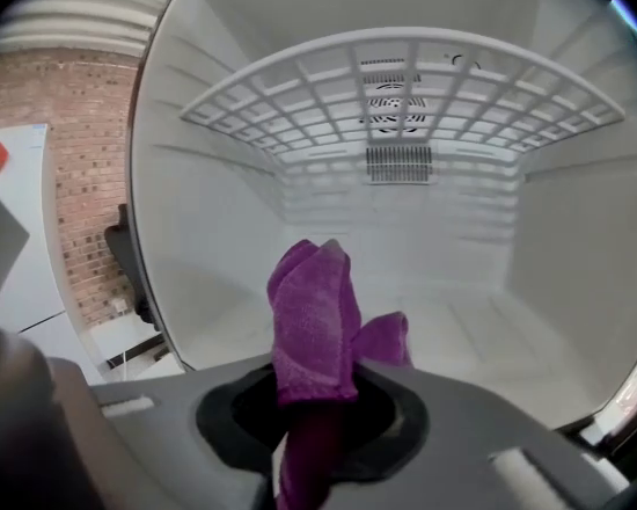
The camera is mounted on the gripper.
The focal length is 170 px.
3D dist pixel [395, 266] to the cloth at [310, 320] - 20.5 cm.
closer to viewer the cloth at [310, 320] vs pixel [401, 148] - The cloth at [310, 320].
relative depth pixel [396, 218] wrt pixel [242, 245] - 3.2 cm.
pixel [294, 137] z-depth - 19.2 cm.
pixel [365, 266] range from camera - 25.2 cm.
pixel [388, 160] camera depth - 21.8 cm.
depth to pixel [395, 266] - 23.7 cm.
